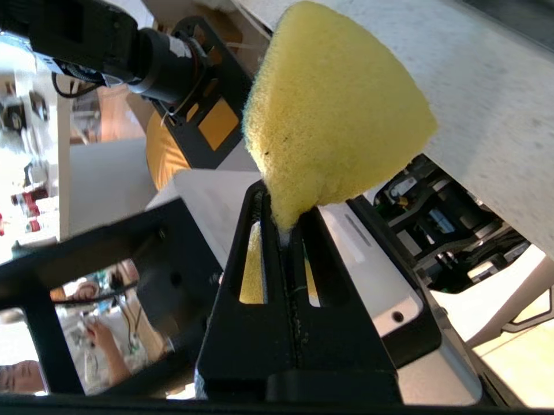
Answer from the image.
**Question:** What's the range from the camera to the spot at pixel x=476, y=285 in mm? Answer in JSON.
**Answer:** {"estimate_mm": 962}

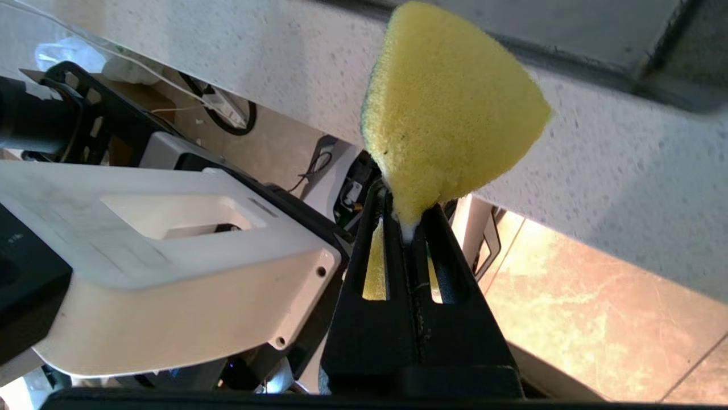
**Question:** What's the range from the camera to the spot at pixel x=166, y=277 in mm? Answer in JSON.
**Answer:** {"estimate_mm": 210}

